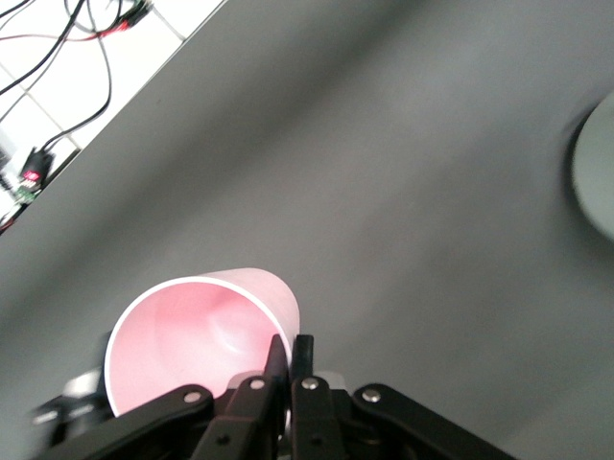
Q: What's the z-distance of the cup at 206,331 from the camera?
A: About 0.211 m.
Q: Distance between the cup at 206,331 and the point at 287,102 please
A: It's about 0.419 m.
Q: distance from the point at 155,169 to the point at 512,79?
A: Roughly 0.542 m in a straight line.
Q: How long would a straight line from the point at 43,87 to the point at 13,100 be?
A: 0.054 m
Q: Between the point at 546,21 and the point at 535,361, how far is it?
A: My estimate is 0.496 m.
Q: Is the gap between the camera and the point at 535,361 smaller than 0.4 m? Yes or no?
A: No.
